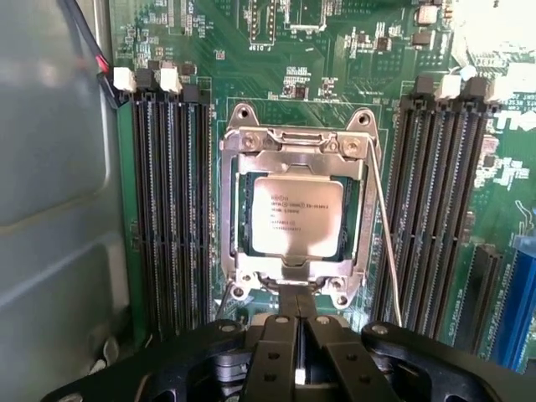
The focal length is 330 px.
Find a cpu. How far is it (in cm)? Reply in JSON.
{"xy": [297, 216], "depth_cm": 16.0}
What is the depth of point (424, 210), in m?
0.159
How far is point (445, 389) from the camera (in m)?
0.083
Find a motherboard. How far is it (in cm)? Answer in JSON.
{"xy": [335, 74], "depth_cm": 15.0}
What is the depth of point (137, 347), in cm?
19.5
